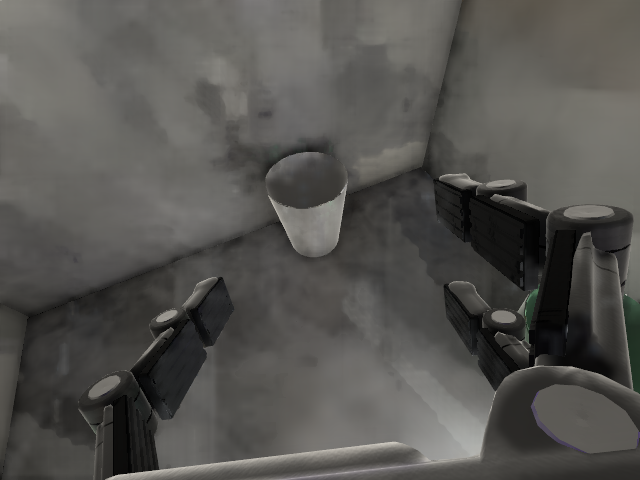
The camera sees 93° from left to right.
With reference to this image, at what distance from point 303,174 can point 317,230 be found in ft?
0.200

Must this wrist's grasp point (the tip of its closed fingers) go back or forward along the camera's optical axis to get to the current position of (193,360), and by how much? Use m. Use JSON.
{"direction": "back", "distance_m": 0.027}

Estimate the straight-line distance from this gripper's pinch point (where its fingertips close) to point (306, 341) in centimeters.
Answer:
12.1

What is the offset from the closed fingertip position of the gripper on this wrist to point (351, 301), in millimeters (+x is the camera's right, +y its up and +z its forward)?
(23, -33, 121)

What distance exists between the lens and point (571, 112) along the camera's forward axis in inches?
7.75

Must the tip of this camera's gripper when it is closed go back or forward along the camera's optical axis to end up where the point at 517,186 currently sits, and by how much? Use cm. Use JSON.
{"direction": "back", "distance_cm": 4.9}

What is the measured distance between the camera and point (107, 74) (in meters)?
0.179

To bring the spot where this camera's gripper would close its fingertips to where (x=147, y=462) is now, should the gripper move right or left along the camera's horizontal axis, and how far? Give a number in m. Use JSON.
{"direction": "left", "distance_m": 0.050}

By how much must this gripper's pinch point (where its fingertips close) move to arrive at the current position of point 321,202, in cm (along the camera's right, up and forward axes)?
(-0.3, 5.8, 16.0)

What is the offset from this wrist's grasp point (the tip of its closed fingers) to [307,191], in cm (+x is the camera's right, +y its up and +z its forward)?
(-1.7, 6.8, 15.1)

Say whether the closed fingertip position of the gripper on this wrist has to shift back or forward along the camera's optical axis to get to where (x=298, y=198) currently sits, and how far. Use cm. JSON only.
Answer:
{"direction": "forward", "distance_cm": 15.4}

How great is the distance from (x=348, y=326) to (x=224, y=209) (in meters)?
0.156

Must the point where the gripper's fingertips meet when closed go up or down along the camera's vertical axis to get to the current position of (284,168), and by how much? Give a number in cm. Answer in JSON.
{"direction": "up", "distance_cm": 8.4}

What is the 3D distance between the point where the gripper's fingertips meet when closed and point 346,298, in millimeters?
128

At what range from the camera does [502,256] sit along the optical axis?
0.087 meters

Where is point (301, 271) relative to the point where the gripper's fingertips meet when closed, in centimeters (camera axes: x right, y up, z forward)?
(-2.2, -0.9, 14.3)

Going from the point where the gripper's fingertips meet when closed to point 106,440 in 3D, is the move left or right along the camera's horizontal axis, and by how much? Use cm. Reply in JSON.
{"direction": "left", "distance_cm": 5.8}

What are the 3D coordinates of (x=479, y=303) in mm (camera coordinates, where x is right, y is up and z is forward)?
(70, -28, 133)

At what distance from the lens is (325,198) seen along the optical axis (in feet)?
0.981

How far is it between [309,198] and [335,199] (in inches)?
2.95
